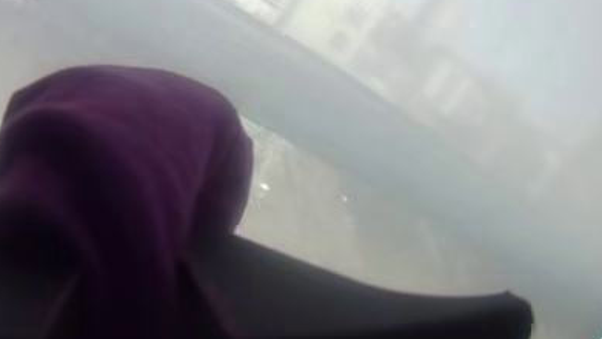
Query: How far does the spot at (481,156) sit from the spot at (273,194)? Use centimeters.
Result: 18.6 cm
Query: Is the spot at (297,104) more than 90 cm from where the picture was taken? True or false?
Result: false
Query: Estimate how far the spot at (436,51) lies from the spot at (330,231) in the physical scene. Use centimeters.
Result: 15.8 cm
